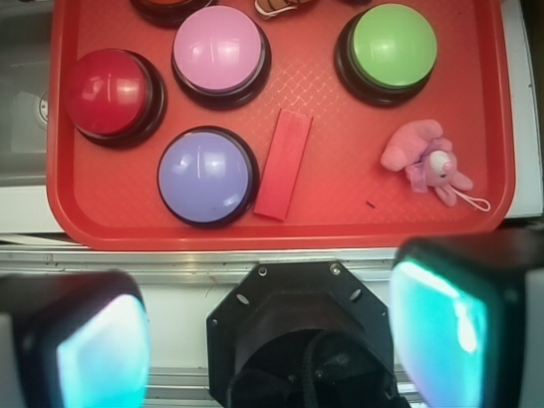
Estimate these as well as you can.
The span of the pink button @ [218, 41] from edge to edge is 7cm.
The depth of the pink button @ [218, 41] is 26cm.
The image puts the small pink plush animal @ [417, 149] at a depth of 26cm.
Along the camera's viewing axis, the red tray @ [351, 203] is 29cm out.
